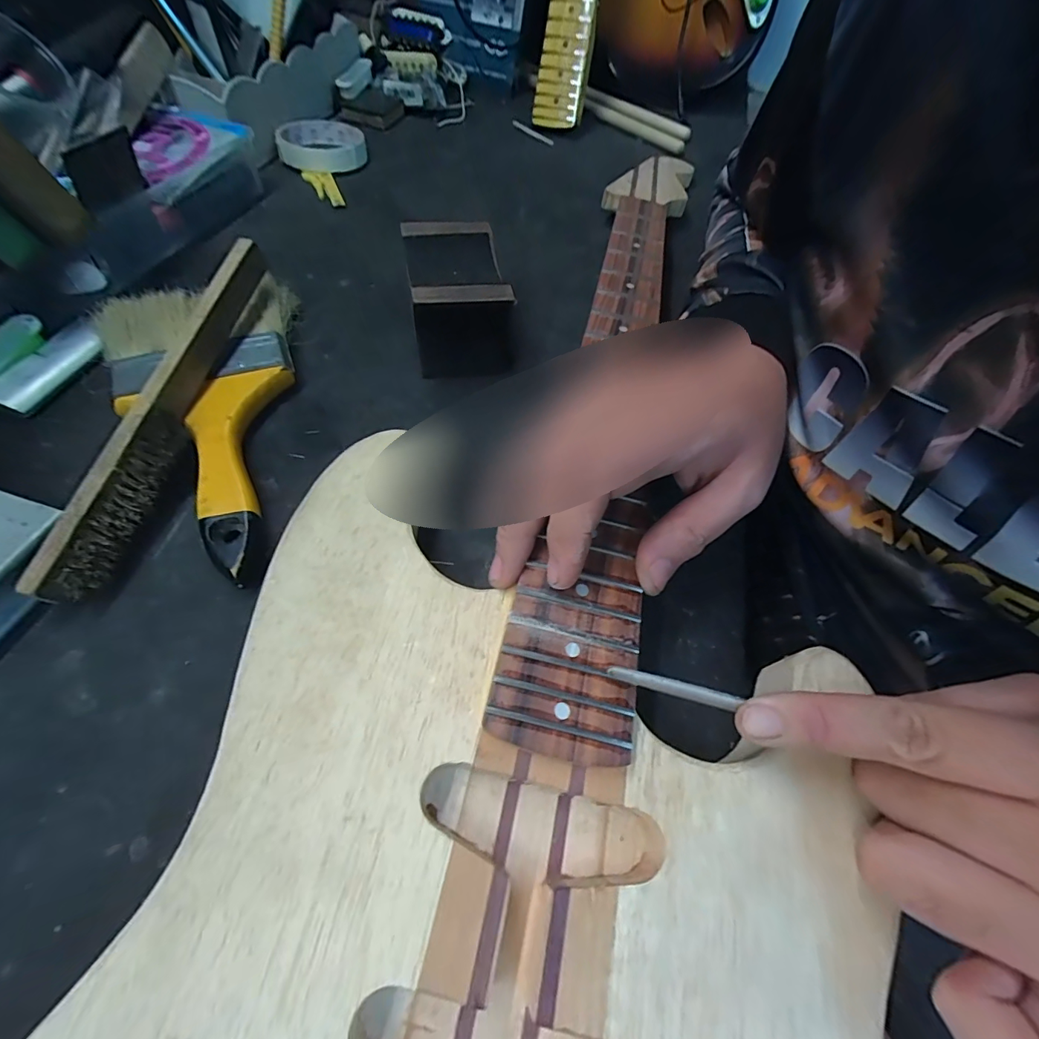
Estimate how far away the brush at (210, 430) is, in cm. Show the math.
Edges: (260, 283), (258, 576)
Actual size across the line of sight ≈ 17.4 cm
Size in the image = √((260 - 258)² + (576 - 283)²) = 293 px
Focal length ≈ 450 px
Depth = focal length · actual size / size in the image = 450 · 17.4 / 293 = 26.7 cm
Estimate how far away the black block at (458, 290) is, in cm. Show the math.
Edges: (452, 222), (474, 377)
Actual size across the line of sight ≈ 11.1 cm
Size in the image = √((474 - 452)² + (377 - 222)²) = 157 px
Depth = focal length · actual size / size in the image = 450 · 11.1 / 157 = 31.8 cm
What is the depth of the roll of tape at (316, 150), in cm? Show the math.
Edges: (276, 146), (366, 146)
Actual size across the line of sight ≈ 9.3 cm
Size in the image = 366 - 276 = 90 px
Depth = focal length · actual size / size in the image = 450 · 9.3 / 90 = 46.5 cm
